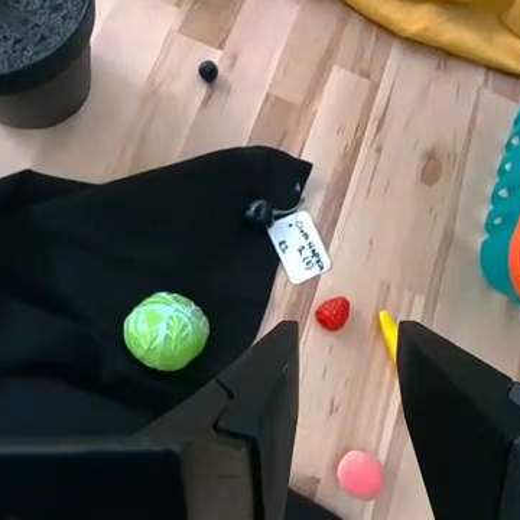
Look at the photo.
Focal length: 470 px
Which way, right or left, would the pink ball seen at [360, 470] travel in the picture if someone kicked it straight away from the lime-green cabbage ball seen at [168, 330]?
right

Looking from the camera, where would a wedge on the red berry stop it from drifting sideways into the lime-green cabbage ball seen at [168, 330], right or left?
left

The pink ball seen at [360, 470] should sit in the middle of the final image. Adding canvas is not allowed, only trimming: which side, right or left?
left

